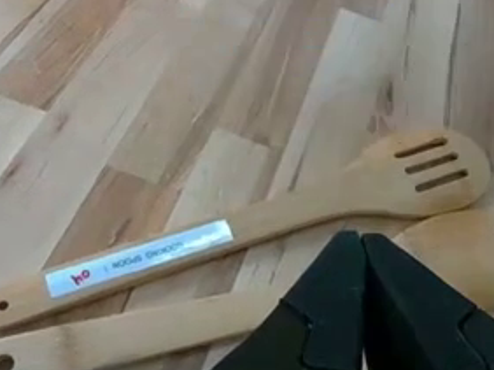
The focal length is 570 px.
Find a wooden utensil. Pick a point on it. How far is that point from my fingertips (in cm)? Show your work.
Where the fingertips would meet: pixel (359, 269), depth ≈ 11.0 cm
Wooden utensil: pixel (417, 176), depth ≈ 34.8 cm
Forward = object depth − fingertip depth = 34.8 − 11.0 = 23.8 cm
Right of the fingertips ≈ 5.8 cm
Down from the fingertips ≈ -1.5 cm
Straight-line distance = √(forward² + right² + down²) = √(23.8² + 5.8² + (-1.5)²) = 24.5 cm
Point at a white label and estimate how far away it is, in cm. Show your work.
Location: (207, 235)
Edges: (48, 286), (230, 228)
Size in pixels = √((230 − 48)² + (286 − 228)²) = 191 px
Real size ≈ 9.1 cm
Distance = focal length × real size / size in pixels = 570 × 9.1 / 191 = 27.2 cm
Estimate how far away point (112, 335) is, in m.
0.259
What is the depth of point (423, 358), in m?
0.064
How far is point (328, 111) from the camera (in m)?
0.364
